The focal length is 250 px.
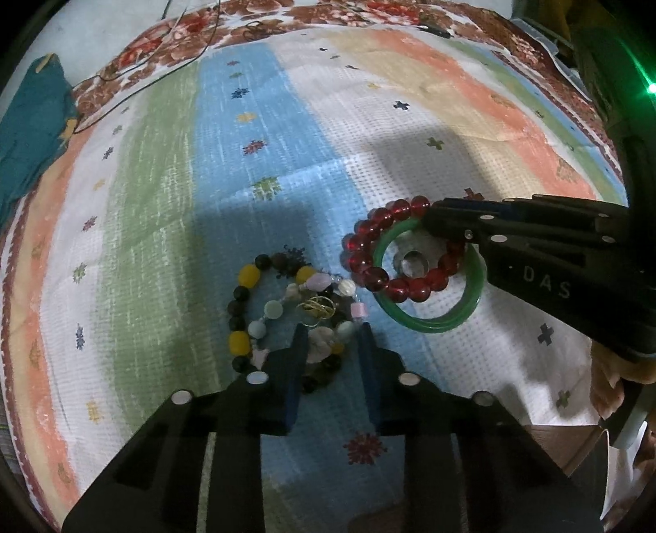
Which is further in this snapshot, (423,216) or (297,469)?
(423,216)

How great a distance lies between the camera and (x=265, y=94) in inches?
8.63

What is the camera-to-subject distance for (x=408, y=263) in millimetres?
148

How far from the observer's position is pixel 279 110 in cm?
20.5

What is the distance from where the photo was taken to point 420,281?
128mm

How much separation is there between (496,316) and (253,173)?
19.8 cm

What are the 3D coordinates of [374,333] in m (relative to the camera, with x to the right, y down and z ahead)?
(0.023, 0.035, 0.135)

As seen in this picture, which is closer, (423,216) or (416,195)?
(423,216)

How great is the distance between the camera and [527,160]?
0.619 ft

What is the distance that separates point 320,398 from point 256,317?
57 mm

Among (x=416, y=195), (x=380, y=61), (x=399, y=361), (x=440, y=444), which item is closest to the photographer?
(x=440, y=444)

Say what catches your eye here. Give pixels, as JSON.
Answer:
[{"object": "silver ring", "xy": [411, 262]}, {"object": "green bangle", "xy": [434, 323]}, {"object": "red bead bracelet", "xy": [369, 262]}, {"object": "pale stone bracelet", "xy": [270, 311]}, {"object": "black-and-yellow bead bracelet", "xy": [242, 303]}]

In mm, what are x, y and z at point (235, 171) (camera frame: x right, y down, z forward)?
(-75, -77, 176)

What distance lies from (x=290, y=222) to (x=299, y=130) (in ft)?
0.309

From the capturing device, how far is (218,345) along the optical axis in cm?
12.9

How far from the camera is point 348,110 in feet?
0.662

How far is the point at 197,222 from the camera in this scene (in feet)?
0.521

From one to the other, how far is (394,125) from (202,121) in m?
0.194
